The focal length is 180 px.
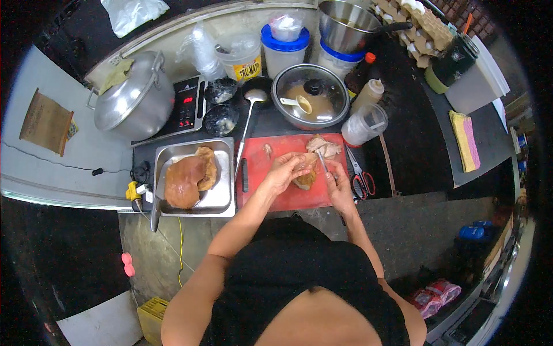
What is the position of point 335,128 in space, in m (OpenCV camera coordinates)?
(0.235, -0.179, 0.601)

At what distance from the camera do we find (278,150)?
0.62 m

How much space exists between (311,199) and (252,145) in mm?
271

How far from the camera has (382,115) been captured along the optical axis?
456mm

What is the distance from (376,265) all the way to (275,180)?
12.92 inches

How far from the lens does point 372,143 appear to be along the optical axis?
24.12 inches

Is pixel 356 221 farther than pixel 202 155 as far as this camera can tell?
No

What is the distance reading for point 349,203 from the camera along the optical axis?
36.7 cm

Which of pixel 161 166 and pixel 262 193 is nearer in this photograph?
pixel 262 193

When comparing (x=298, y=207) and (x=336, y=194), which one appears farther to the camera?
(x=298, y=207)

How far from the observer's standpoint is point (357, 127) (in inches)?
18.97

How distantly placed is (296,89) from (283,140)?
25.5 centimetres

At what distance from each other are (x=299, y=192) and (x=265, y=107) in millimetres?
345

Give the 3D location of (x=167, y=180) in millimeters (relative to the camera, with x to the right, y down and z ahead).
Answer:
(-370, 8, 555)

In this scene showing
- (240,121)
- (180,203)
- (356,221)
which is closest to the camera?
(356,221)

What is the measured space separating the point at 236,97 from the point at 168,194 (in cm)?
41.9

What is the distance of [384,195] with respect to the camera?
57.1 cm

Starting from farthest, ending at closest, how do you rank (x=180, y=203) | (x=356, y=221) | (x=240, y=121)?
(x=240, y=121)
(x=180, y=203)
(x=356, y=221)

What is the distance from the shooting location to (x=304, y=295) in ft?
0.65

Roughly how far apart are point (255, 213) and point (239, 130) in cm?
33.1

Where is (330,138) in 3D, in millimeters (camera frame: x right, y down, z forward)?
(218, -144, 607)

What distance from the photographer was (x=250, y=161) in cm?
61.2

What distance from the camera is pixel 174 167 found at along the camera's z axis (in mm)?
546
